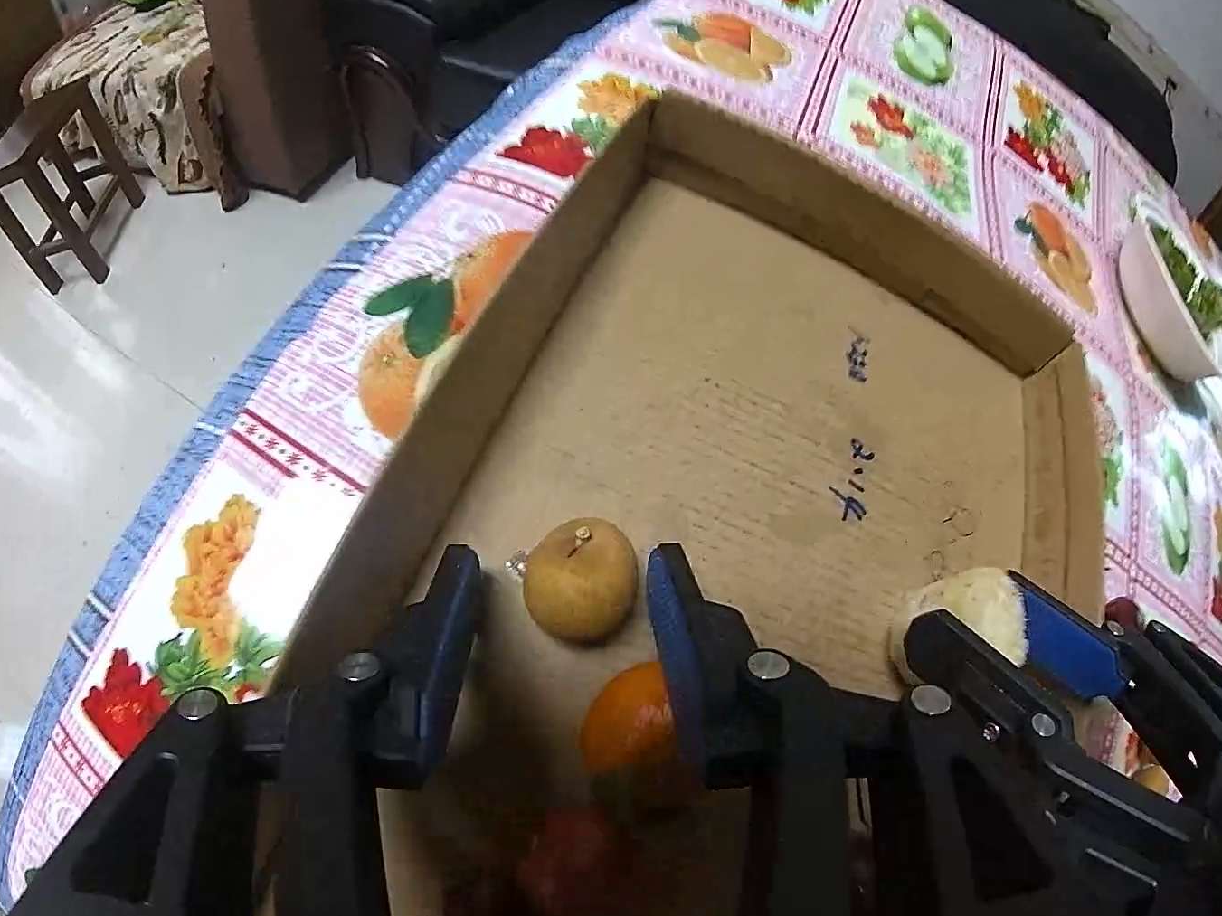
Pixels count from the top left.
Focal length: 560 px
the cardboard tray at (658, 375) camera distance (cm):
16.3
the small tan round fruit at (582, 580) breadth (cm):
2.4
